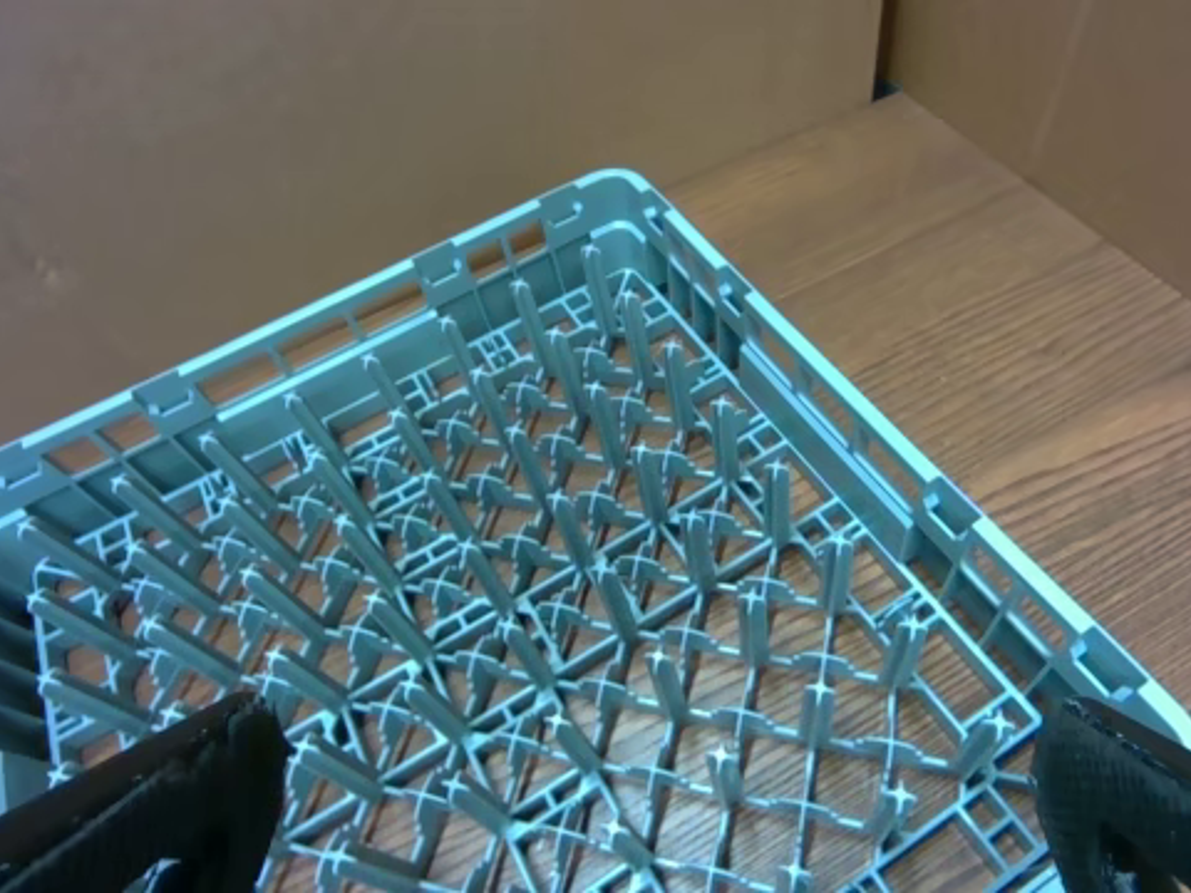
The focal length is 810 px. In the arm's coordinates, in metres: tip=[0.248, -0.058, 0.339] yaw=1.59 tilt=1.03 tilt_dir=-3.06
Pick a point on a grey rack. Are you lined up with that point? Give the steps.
Grey rack: at (569, 571)
Spot straight below the gripper: below the picture
Gap right in the picture ≈ -0.090 m
Gap up in the picture ≈ 0.184 m
Picture right, in the arm's axes = (cos(yaw), sin(yaw)) = (cos(1.59), sin(1.59)) = (-0.019, 1.000)
Picture up, in the arm's axes = (-sin(yaw), cos(yaw)) = (-1.000, -0.019)
Move = gap right × picture right + gap up × picture up = -0.090 × (-0.019, 1.000) + 0.184 × (-1.000, -0.019) = (-0.182, -0.093) m
New position = tip + move = (0.248, -0.058) + (-0.182, -0.093) = (0.066, -0.151) m
Length of the move = √((-0.182)² + (-0.093)²) = 0.204 m
Lined up (within 0.02 m)? 0.204 ≥ 0.02, so no
